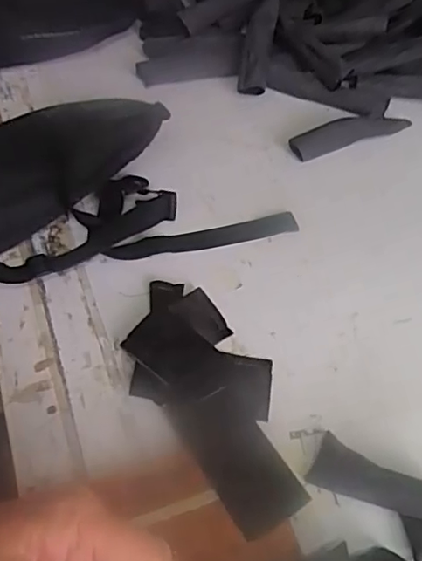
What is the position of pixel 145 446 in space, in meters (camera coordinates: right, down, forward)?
(-0.052, 0.131, 0.446)

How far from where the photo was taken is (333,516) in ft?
1.385

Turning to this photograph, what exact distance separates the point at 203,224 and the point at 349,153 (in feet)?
0.632

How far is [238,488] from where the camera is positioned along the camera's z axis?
42.9cm

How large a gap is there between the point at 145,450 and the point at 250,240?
237 mm

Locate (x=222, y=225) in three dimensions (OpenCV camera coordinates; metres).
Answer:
(0.011, -0.057, 0.589)

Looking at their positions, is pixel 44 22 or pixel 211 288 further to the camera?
pixel 44 22

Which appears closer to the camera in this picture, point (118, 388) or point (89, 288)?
point (118, 388)

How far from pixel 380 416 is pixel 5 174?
0.399 metres

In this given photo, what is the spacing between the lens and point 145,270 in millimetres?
544

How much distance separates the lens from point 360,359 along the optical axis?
50.4 cm

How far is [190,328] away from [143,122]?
8.30 inches

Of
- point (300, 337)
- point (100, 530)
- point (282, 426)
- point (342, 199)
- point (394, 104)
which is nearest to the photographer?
point (100, 530)

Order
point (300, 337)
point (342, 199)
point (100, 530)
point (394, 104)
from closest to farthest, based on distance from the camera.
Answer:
point (100, 530)
point (300, 337)
point (342, 199)
point (394, 104)

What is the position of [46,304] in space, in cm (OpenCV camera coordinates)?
(-15.2, 2.3, 52.0)

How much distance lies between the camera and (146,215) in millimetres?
565

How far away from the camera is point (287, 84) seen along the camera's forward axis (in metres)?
0.700

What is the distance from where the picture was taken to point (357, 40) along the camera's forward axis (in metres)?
0.732

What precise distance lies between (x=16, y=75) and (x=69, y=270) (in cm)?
32.3

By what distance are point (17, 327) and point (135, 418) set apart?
0.459 ft

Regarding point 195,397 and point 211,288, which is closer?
point 195,397

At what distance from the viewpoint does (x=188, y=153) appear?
2.111ft

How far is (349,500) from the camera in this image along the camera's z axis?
429mm
